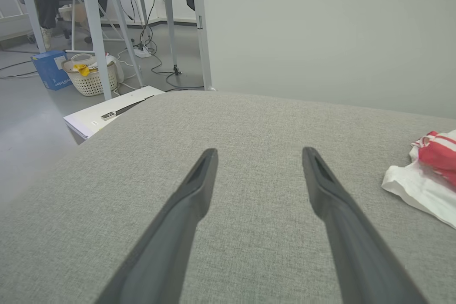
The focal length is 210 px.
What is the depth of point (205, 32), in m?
0.576
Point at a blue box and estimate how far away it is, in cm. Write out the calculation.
Position in the image: (48, 60)
Edges: (47, 52), (57, 89)
Span in pixels = √((57 − 47)² + (89 − 52)²) = 38 px
Physical span ≈ 19.2 cm
Distance = focal length × physical span ÷ span in pixels = 210 × 19.2 ÷ 38 = 106.1 cm
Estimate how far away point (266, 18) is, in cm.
51.3
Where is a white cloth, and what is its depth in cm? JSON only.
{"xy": [413, 182], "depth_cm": 19.7}
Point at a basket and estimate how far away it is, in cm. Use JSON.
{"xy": [88, 85], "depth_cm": 103.6}
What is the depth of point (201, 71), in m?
1.421
